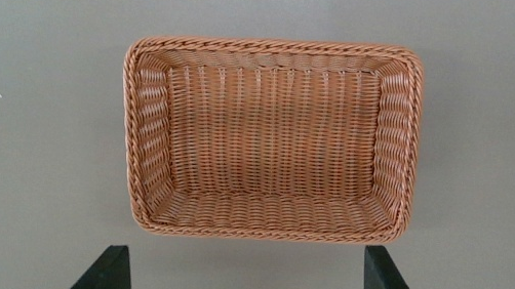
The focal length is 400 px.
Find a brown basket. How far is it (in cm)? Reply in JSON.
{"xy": [273, 139], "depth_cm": 52.8}
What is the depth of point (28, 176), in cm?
54.9
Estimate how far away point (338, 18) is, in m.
0.504
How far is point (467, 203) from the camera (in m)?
0.546
